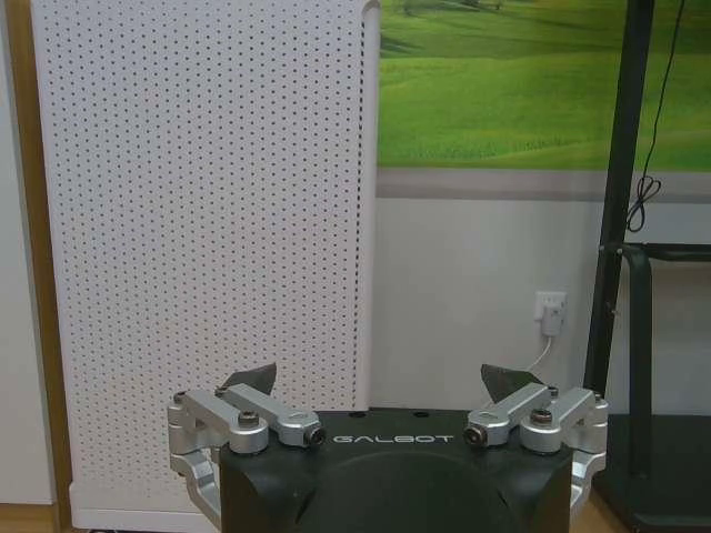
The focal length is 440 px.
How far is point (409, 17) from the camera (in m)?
1.144
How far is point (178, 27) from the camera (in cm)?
67.2
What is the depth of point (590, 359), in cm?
114.5
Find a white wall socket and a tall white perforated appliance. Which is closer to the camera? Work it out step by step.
White wall socket: at (544, 297), depth ≈ 124.9 cm
Tall white perforated appliance: at (208, 124), depth ≈ 69.6 cm
Depths: 69.6 < 124.9
Answer: tall white perforated appliance
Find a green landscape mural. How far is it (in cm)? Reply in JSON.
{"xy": [492, 83], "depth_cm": 116.4}
